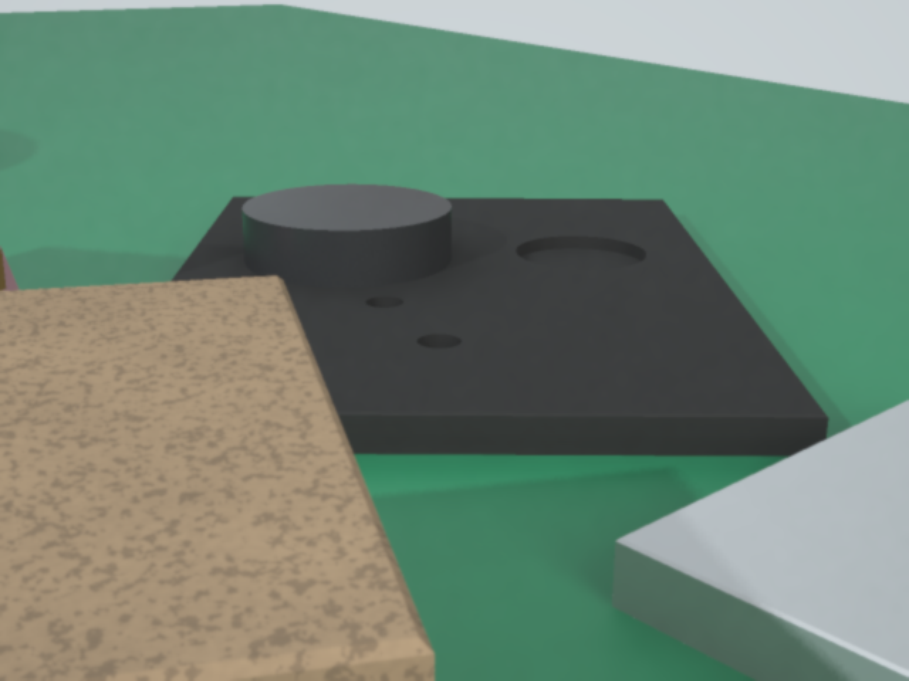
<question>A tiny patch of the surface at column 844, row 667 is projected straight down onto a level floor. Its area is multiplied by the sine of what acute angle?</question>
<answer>0 deg.</answer>
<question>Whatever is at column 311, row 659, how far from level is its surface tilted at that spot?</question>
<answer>45 deg.</answer>
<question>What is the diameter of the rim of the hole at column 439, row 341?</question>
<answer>0.4 inches.</answer>
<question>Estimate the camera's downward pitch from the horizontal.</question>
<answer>19 deg.</answer>
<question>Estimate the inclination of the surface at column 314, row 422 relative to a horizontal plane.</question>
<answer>0 deg.</answer>
